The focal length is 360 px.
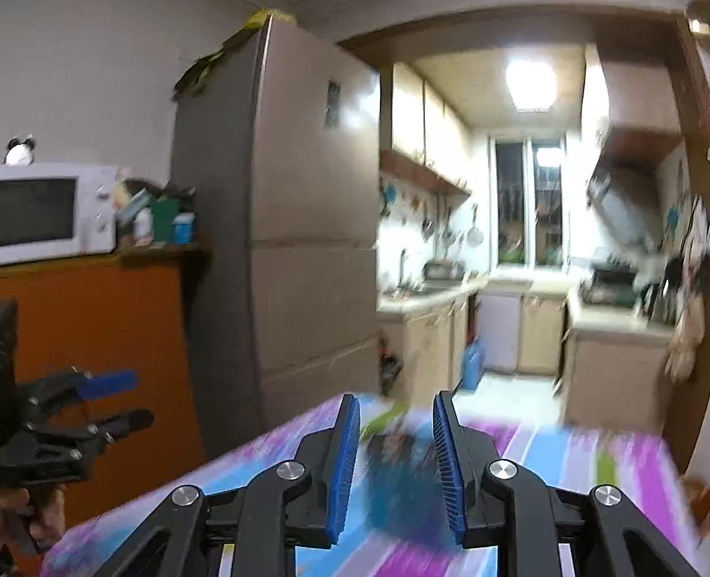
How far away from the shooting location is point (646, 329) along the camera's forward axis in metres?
1.111

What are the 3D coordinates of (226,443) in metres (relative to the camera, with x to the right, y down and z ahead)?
(-0.443, 0.506, 1.054)

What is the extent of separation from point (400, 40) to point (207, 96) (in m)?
0.897

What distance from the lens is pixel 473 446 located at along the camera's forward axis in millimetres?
87

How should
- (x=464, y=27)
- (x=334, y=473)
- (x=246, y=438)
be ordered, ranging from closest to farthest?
1. (x=334, y=473)
2. (x=246, y=438)
3. (x=464, y=27)

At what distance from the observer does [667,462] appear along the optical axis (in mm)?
386

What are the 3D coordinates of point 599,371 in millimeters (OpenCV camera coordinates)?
(1014, 338, 1197)

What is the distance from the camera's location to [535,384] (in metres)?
2.539

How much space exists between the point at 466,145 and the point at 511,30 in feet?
6.366

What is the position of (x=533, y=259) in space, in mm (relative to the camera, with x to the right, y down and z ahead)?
(1702, -303, 3106)

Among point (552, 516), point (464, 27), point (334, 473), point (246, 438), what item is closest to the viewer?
point (552, 516)

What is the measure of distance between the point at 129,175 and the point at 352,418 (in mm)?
1252

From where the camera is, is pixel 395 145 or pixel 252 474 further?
pixel 395 145

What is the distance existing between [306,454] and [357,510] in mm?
431

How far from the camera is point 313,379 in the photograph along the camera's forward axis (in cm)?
104.2

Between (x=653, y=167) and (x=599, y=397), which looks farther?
(x=653, y=167)

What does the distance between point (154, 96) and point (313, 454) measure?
4.932ft

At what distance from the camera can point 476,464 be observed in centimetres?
8.0

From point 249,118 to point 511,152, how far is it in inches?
117.52

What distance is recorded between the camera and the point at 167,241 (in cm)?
89.0

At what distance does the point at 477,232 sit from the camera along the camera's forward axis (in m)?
3.248

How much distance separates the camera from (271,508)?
65mm
